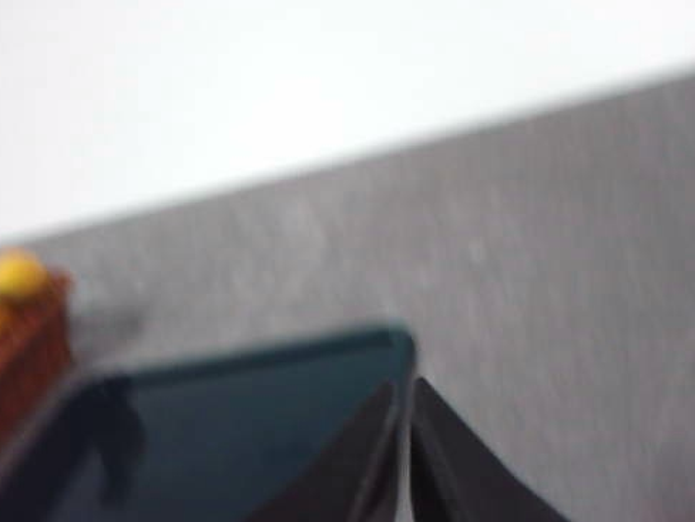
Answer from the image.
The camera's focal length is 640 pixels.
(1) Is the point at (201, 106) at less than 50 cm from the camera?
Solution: No.
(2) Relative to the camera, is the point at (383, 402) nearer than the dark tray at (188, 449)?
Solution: Yes.
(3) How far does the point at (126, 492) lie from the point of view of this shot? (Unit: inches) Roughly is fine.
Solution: 15 in.
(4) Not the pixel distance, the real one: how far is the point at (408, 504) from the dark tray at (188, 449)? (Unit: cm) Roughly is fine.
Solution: 15 cm.
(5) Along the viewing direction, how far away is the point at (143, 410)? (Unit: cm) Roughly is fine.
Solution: 45 cm.
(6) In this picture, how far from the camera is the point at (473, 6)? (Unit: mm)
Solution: 642 mm.
